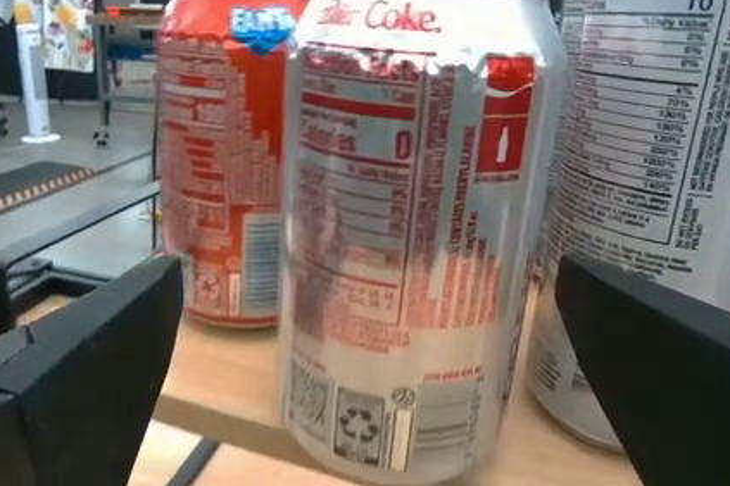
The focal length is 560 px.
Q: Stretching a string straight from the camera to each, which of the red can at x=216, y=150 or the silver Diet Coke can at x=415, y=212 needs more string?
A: the red can
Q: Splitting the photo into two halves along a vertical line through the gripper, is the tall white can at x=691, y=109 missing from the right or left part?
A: left
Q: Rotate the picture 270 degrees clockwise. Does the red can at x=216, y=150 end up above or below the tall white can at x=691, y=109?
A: below
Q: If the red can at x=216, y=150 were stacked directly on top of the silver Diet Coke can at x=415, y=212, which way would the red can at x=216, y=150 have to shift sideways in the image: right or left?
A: right
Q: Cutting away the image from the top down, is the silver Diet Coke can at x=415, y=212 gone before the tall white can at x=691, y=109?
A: no
